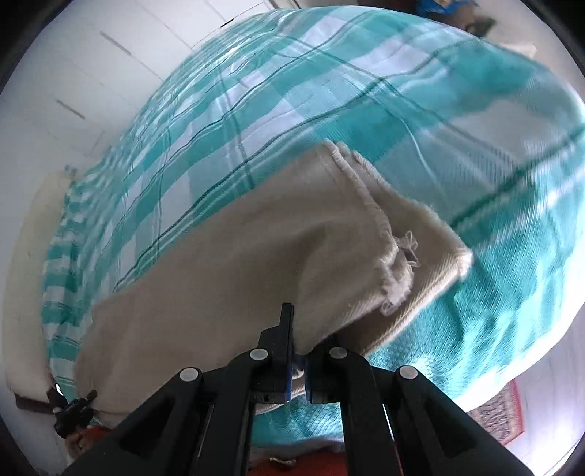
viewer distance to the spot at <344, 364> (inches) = 3
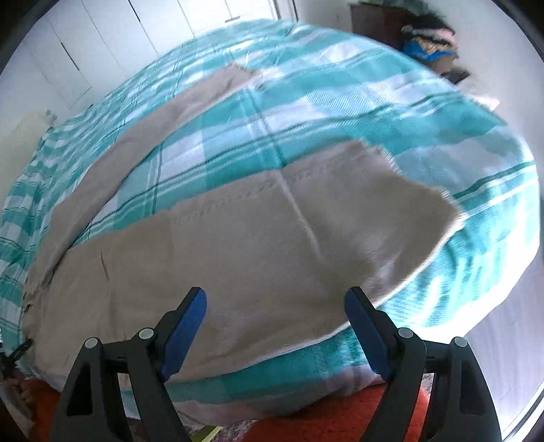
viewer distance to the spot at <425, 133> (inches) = 7
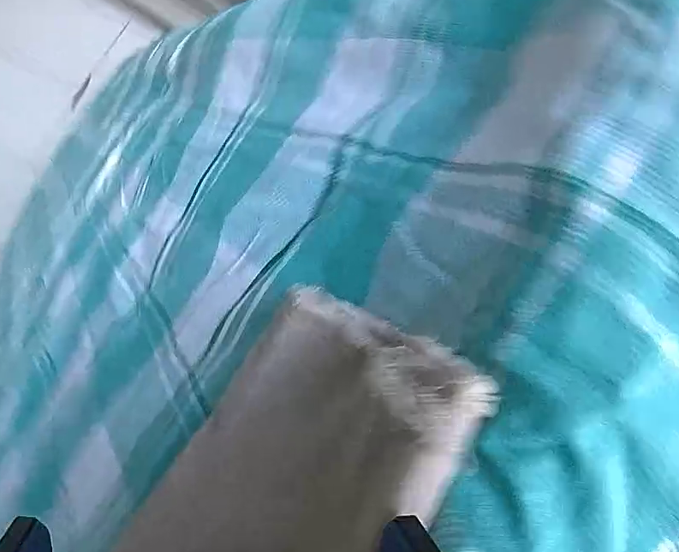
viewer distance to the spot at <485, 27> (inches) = 9
